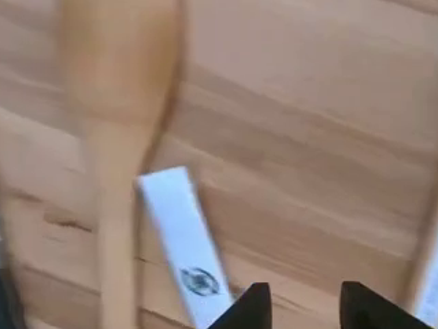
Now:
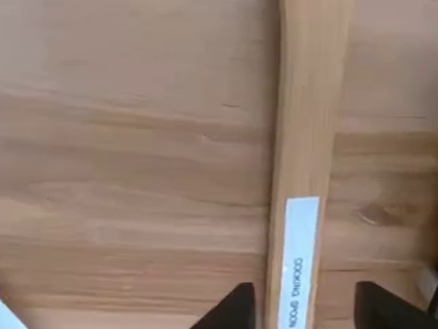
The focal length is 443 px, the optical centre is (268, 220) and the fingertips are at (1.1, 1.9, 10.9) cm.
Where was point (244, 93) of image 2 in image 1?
[432, 125]
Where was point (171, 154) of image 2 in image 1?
[361, 160]
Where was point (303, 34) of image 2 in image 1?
out of view
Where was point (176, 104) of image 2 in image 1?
[376, 123]
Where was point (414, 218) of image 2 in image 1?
out of view
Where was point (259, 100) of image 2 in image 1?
out of view
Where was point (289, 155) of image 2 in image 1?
out of view
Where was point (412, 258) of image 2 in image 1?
out of view
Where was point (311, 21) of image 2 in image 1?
out of view
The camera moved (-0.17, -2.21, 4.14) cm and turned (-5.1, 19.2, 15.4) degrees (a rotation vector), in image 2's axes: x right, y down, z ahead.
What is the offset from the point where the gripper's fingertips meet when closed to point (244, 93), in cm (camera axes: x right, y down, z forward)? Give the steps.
Match in image 1: (432, 125)
Lens distortion: small
Without the rotation = (432, 125) rotated by (5.1, -19.2, -15.4) degrees = (245, 69)
Disparity in y = 69 - 93 = -24 px
Pixels from centre = 69 - 220 = -151 px
Depth = (focal length × move down - pixels from centre × move ahead) / disparity = (443 × (-2.21) - (-151) × 4.14) / (-24) = (-979.03 - (-625.14)) / (-24) = -353.89 / (-24) = 14.7 cm
Right of the camera = (x - centre x) × depth / focal length = (244 - 268) × 14.7 / 443 = -0.8 cm
Down from the camera = (y - centre y) × depth / focal length = (93 - 220) × 14.7 / 443 = -4.2 cm
Offset = (right, down, depth) - fingertips = (-0.8, -4.2, 14.7) - (1.1, 1.9, 10.9) = (-1.9, -6.1, 3.8) cm
Is that point where the fingertips would close? no
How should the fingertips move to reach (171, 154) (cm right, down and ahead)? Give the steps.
Match in image 1: (361, 160)
Lens distortion: small
Without the rotation = (361, 160) rotated by (5.1, -19.2, -15.4) degrees = (188, 117)
Disparity in y = 117 - 154 = -37 px
Pixels from centre = 117 - 220 = -103 px
Depth = (focal length × move down - pixels from centre × move ahead) / disparity = (443 × (-2.21) - (-103) × 4.14) / (-37) = (-979.03 - (-426.42)) / (-37) = -552.61 / (-37) = 14.9 cm
Right of the camera = (x - centre x) × depth / focal length = (171 - 268) × 14.9 / 443 = -3.3 cm
Down from the camera = (y - centre y) × depth / focal length = (154 - 220) × 14.9 / 443 = -2.2 cm
Offset = (right, down, depth) - fingertips = (-3.3, -2.2, 14.9) - (1.1, 1.9, 10.9) = (-4.4, -4.1, 4.0) cm
Is that point where the fingertips would close? no
